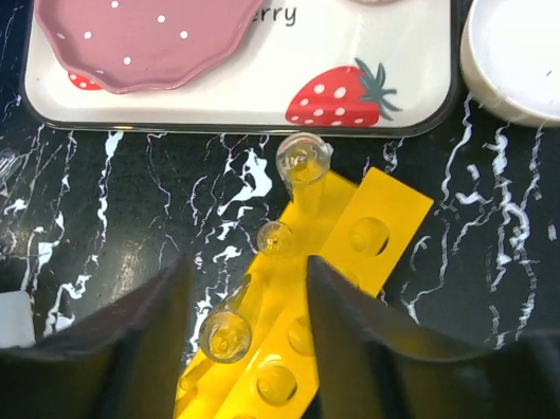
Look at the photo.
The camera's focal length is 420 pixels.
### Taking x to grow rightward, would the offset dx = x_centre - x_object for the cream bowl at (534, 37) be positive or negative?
Negative

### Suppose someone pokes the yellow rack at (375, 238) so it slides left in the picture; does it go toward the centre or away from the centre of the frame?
Toward the centre

